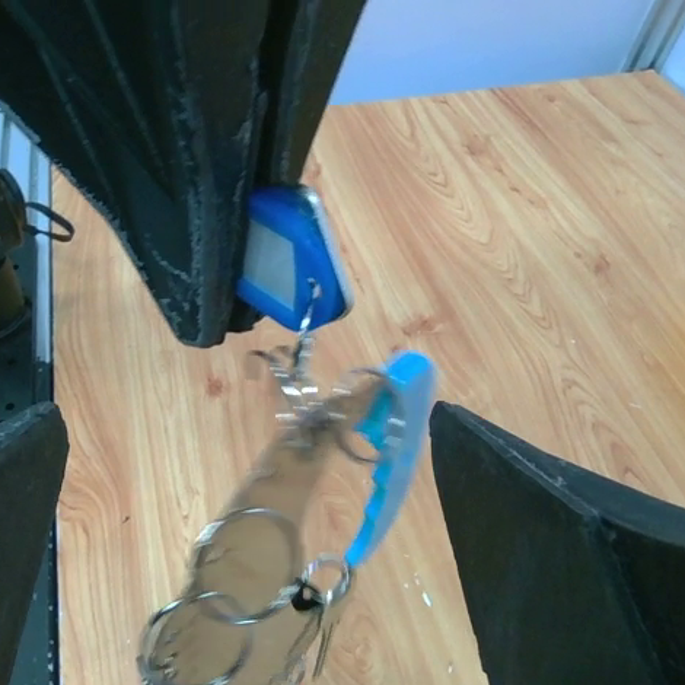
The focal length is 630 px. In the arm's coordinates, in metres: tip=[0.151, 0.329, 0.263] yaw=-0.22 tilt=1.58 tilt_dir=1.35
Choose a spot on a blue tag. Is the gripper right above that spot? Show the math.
Blue tag: pixel (292, 270)
Spot straight below the gripper: (226, 421)
Gap right in the picture ~ 0.012 m
Gap up in the picture ~ -0.012 m (as if seen from straight overhead; perspective puts the point's pixel above the landing spot)
Picture right, in the arm's axes = (cos(yaw), sin(yaw)) = (cos(-0.22), sin(-0.22)) = (0.976, -0.218)
Picture up, in the arm's axes = (-sin(yaw), cos(yaw)) = (0.218, 0.976)
Move = gap right * picture right + gap up * picture up = 0.012 * (0.976, -0.218) + (-0.012) * (0.218, 0.976) = (0.009, -0.014) m
Goal = tip + move = (0.151, 0.329) + (0.009, -0.014) = (0.160, 0.315) m
Length of the move = sqrt(0.009**2 + (-0.014)**2) = 0.017 m
Lined up (within 0.02 m)? 0.017 < 0.02, so yes
